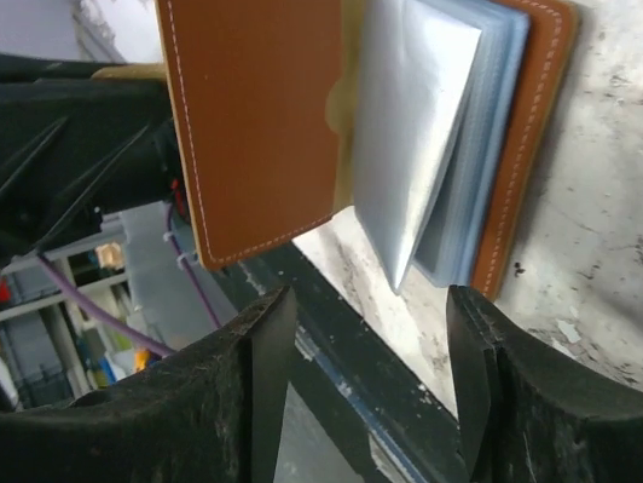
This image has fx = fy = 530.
**Question:** Is the spot at pixel (68,185) less than 15 inches away from where the picture was taken? Answer in JSON.
**Answer:** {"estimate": true}

**Question:** Judging by depth only, is the spot at pixel (545,436) nearer to the viewer than the spot at pixel (50,363)? Answer in JSON.
**Answer:** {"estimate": true}

**Question:** does the camera sit more than 5.7 inches from the spot at pixel (488,349)
Answer in JSON.
**Answer:** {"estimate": false}

